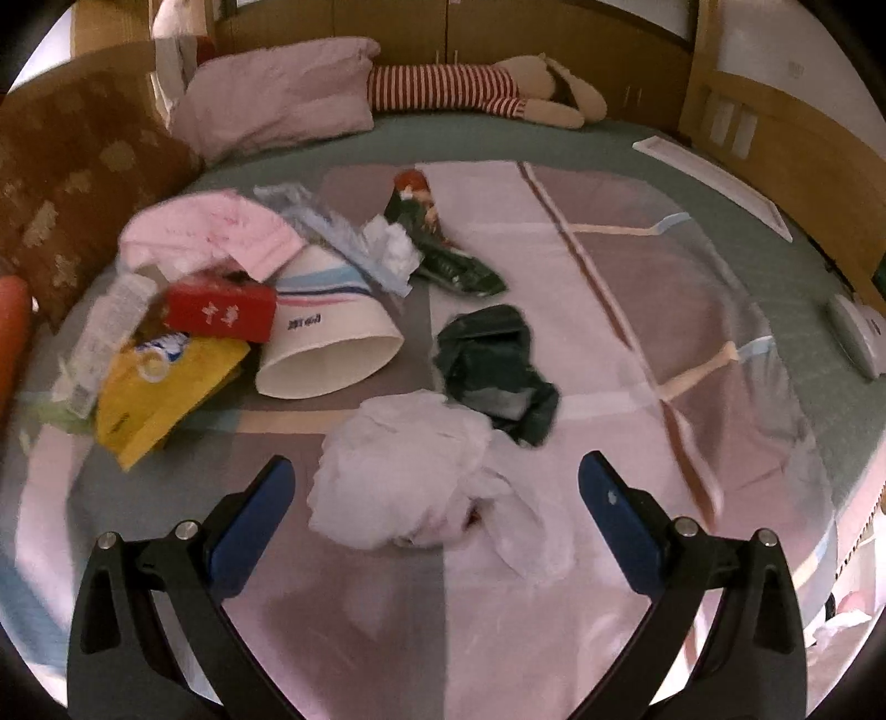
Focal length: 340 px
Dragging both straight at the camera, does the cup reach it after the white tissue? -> yes
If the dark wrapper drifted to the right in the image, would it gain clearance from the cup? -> yes
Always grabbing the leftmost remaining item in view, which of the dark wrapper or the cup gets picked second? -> the dark wrapper
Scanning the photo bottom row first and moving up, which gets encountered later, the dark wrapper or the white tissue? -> the dark wrapper
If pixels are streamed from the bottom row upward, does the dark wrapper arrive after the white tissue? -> yes
